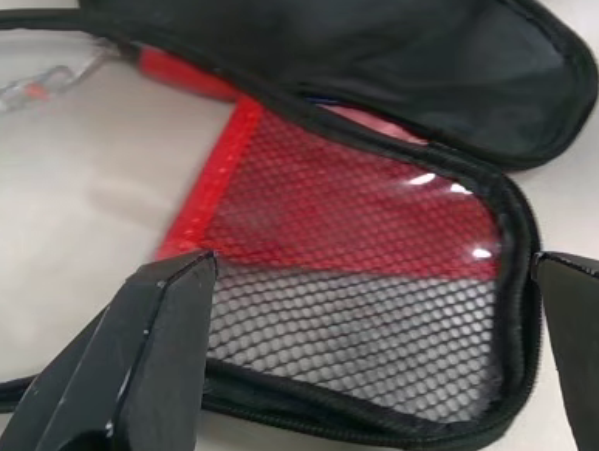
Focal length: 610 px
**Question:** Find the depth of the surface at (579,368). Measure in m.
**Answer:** about 0.087 m

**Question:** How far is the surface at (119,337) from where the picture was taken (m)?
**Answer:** about 0.071 m

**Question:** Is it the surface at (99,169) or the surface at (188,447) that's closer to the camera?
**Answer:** the surface at (188,447)

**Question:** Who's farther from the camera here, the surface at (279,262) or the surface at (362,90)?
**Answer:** the surface at (362,90)

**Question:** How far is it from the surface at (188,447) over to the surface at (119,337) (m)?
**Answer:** about 0.021 m

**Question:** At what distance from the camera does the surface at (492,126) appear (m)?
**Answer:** about 0.235 m

